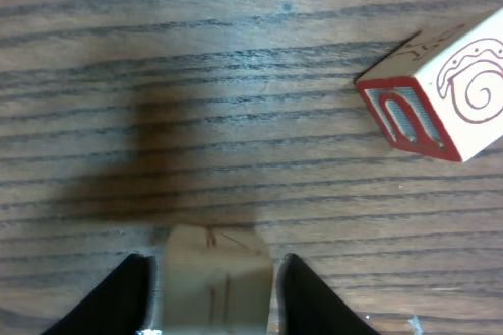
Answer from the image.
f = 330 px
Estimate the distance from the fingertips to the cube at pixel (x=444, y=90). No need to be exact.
8 cm in a straight line.
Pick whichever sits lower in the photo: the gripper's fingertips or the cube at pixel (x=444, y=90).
In the photo, the gripper's fingertips appear lower than the cube at pixel (x=444, y=90).
